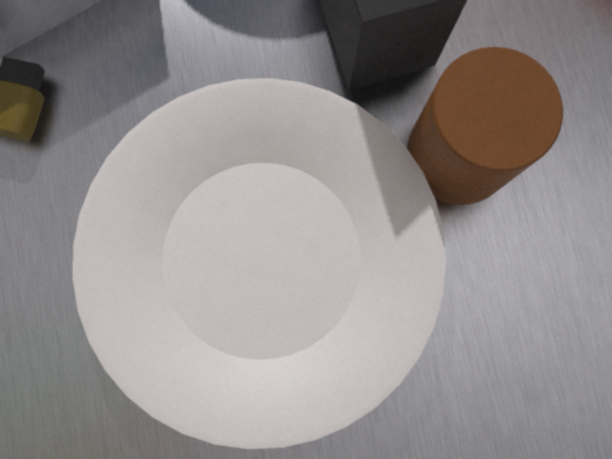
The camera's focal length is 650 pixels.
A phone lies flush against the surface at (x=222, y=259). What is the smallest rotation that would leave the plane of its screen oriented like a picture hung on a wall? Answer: 90 deg
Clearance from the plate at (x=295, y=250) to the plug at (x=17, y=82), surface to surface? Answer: 3.7 cm
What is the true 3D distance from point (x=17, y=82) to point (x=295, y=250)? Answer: 13.2 cm
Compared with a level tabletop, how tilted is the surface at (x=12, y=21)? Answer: 90 deg
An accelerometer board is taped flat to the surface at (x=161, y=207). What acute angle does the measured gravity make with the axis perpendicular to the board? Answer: 29 deg
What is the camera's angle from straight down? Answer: 10 deg
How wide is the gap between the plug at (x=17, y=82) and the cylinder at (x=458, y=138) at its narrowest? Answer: 15.2 cm
